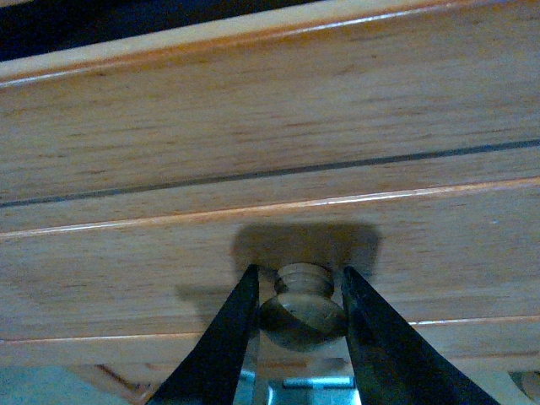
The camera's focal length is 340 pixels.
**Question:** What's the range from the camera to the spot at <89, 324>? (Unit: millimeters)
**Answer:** 140 mm

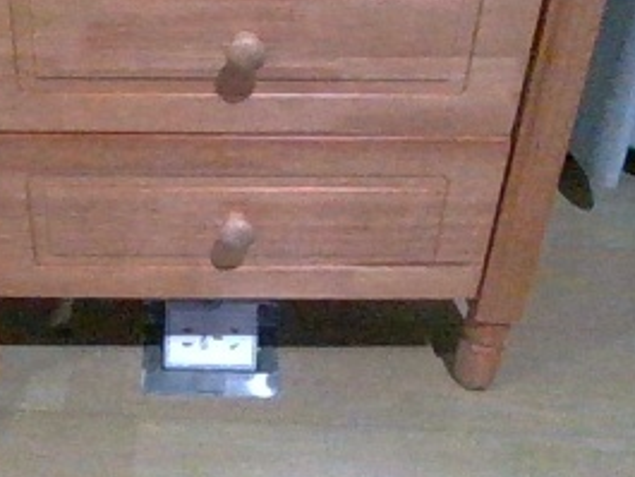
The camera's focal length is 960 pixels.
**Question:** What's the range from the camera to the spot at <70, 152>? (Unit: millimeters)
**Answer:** 607 mm

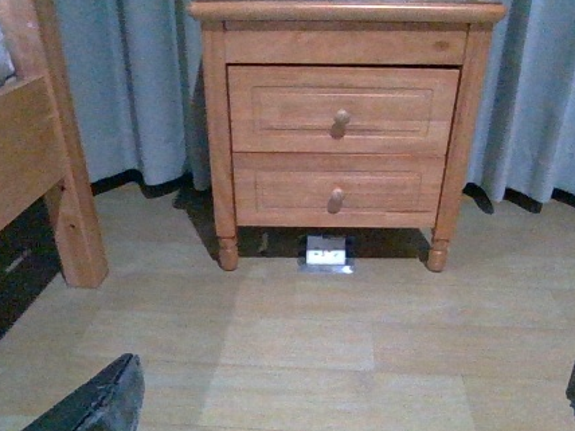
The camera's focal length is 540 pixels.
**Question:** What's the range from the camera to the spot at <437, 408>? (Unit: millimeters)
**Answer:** 742 mm

